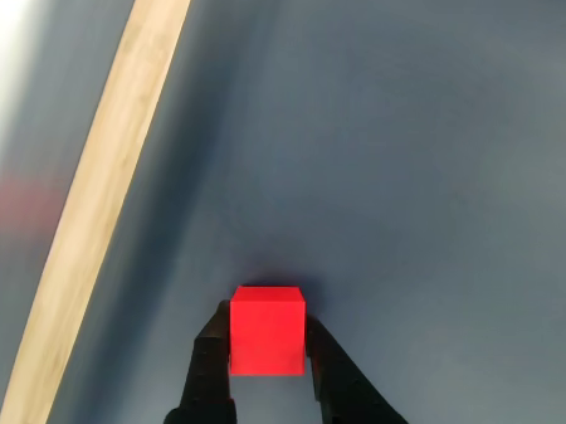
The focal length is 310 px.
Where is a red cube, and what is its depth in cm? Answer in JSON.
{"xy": [268, 315], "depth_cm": 12.4}
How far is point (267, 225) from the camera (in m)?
0.153
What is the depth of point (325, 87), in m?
0.143
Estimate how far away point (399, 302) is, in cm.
15.0
